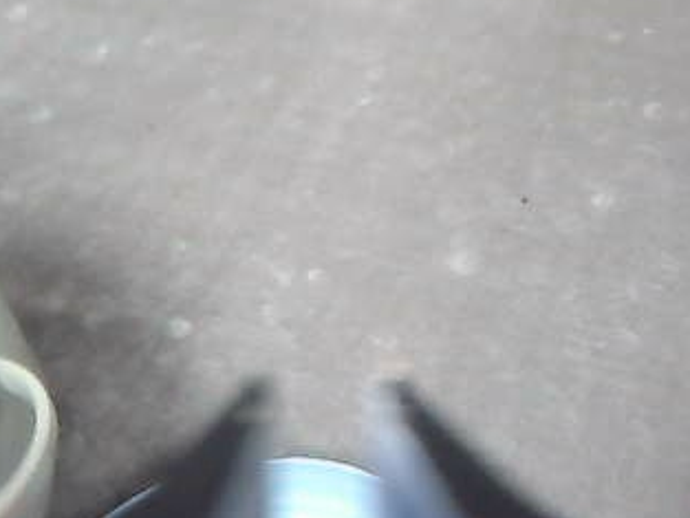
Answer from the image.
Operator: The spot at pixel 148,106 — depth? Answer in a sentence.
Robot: Seen from the camera, the spot at pixel 148,106 lies at a depth of 60.1cm.
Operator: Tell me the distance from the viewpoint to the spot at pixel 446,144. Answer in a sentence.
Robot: Along the camera's viewing axis, the spot at pixel 446,144 is 56.8cm out.
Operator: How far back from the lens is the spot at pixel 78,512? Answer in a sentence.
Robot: From where the picture was taken, the spot at pixel 78,512 is about 42.6cm away.
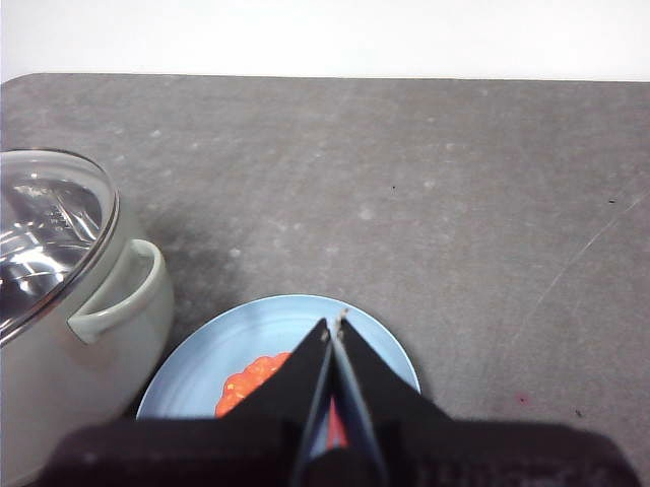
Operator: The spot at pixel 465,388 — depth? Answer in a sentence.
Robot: Seen from the camera, the spot at pixel 465,388 lies at a depth of 34.3cm.
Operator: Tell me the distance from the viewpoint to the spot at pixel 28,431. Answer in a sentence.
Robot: Along the camera's viewing axis, the spot at pixel 28,431 is 27.7cm out.
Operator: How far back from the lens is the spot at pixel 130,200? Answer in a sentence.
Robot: From where the picture was taken, the spot at pixel 130,200 is about 56.1cm away.
